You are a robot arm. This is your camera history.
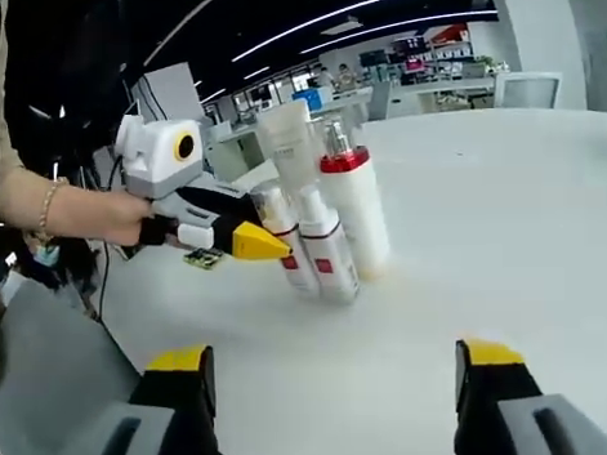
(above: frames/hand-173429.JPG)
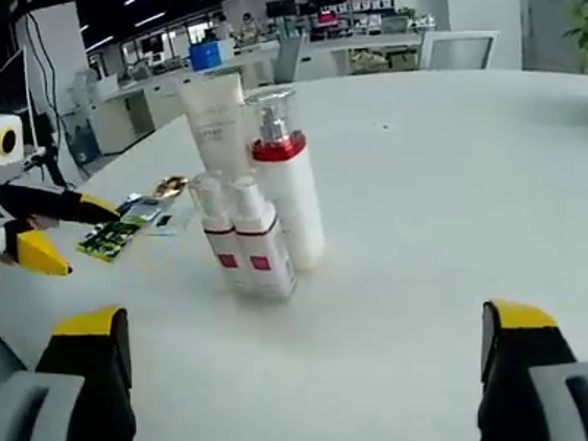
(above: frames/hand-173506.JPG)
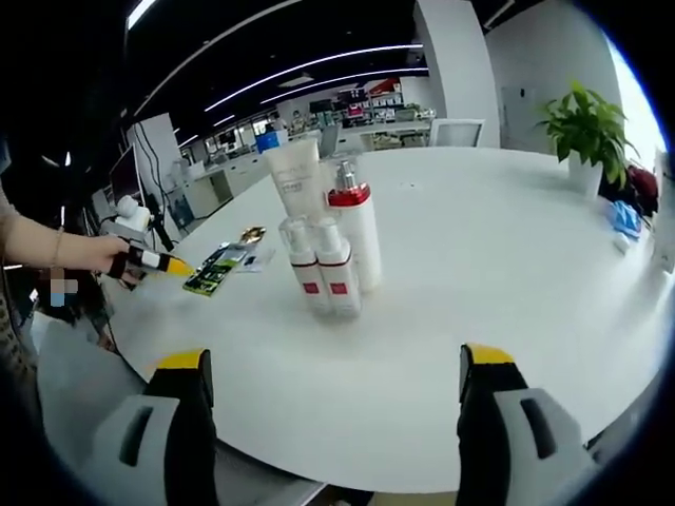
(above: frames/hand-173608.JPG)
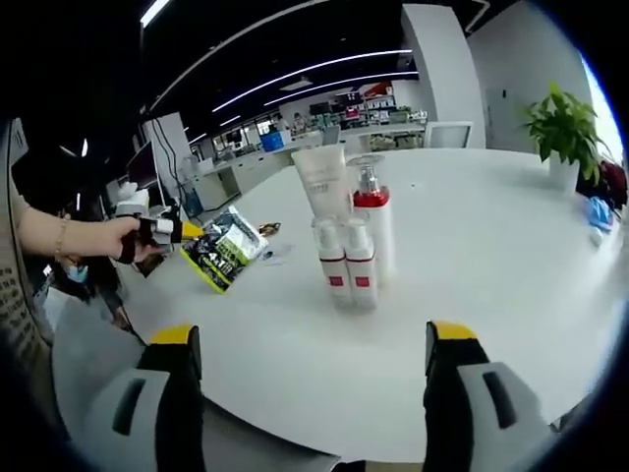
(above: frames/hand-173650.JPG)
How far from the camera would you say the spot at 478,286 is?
8 inches

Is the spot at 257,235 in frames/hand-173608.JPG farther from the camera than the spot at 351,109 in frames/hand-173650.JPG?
no

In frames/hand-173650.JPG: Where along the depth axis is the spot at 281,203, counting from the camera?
26 inches

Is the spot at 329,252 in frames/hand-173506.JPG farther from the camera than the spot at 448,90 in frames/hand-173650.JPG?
no

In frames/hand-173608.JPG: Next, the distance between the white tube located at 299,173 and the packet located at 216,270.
12 inches

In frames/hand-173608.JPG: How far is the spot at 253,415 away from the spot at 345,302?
6 inches

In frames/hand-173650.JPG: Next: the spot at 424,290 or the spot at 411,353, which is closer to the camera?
the spot at 411,353

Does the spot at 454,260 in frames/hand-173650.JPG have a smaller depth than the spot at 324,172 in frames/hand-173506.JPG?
yes

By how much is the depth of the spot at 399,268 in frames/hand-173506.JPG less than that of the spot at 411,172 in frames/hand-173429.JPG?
8 inches

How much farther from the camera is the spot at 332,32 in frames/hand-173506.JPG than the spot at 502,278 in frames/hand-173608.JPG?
159 inches

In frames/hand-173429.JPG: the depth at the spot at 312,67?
200 inches

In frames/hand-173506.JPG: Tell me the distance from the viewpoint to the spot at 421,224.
12 inches

